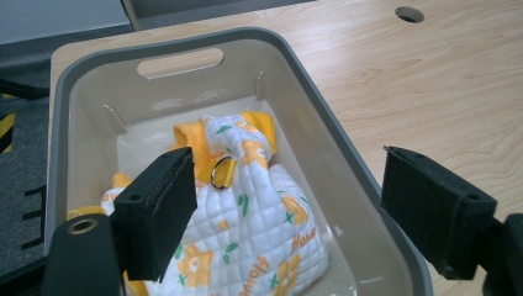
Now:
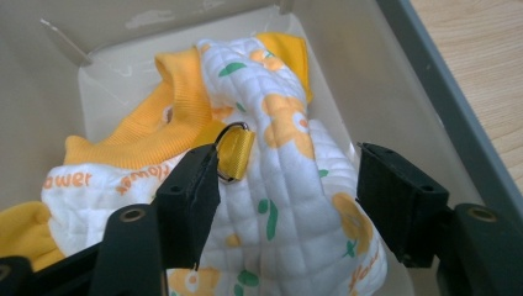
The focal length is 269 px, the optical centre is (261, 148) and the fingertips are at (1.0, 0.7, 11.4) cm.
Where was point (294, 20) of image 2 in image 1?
[265, 104]
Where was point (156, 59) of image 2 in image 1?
[174, 128]
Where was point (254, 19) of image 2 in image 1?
[239, 104]
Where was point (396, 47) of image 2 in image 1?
[318, 117]
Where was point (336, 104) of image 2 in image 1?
[295, 156]
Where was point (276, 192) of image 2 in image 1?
[247, 188]
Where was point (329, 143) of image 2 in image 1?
[287, 177]
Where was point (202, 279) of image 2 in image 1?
[202, 260]
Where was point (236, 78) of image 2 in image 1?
[226, 133]
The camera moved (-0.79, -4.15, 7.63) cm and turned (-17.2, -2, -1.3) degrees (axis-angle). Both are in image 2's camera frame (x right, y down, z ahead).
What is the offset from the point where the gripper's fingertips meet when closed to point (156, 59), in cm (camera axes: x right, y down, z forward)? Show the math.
Same point in image 1: (174, 128)
Lens distortion: small
Corrected for the turn = (174, 128) rotated by (17.2, 2, 1.3) degrees = (180, 41)
Shift in x = 180 - 156 = 24 px
Pixels from centre = 180 - 261 = -81 px
Depth = (focal length * move right - pixels from centre * move ahead) / shift = (269 * (-0.79) - (-81) * 7.63) / 24 = (-212.51 - (-618.03)) / 24 = 405.52 / 24 = 16.9 cm
Right of the camera = (x - centre x) * depth / focal length = (156 - 261) * 16.9 / 269 = -6.6 cm
Down from the camera = (y - centre y) * depth / focal length = (59 - 148) * 16.9 / 269 = -5.6 cm
From the fingertips = (right, down, depth) - fingertips = (-6.6, -5.6, 16.9) - (1.0, 0.7, 11.4) = (-7.6, -6.3, 5.5) cm
Would closing now pinch that exact spot? no
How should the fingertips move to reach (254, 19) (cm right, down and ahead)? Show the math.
Same point in image 1: (239, 104)
Lens distortion: small
Corrected for the turn = (239, 104) rotated by (17.2, 2, 1.3) degrees = (249, 14)
Shift in x = 249 - 254 = -5 px, too small to triangulate
Depth ~ 21.2 cm
Right of the camera = (x - centre x) * depth / focal length = (254 - 261) * 21.2 / 269 = -0.6 cm
Down from the camera = (y - centre y) * depth / focal length = (19 - 148) * 21.2 / 269 = -10.2 cm
From the fingertips = (right, down, depth) - fingertips = (-0.6, -10.2, 21.2) - (1.0, 0.7, 11.4) = (-1.6, -10.9, 9.8) cm
Would closing now pinch that exact spot? no
